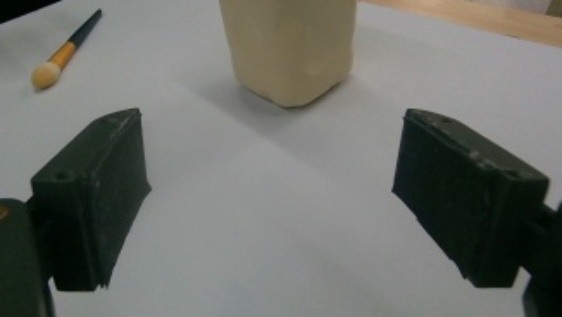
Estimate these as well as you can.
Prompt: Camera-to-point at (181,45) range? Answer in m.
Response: 0.399

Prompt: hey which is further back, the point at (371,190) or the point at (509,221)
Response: point at (371,190)

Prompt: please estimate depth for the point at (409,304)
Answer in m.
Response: 0.184

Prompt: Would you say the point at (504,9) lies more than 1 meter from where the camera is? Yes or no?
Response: no

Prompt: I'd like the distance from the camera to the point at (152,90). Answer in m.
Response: 0.340

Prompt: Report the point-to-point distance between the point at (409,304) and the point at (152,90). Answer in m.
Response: 0.273

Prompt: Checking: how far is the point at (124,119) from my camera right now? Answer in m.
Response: 0.094

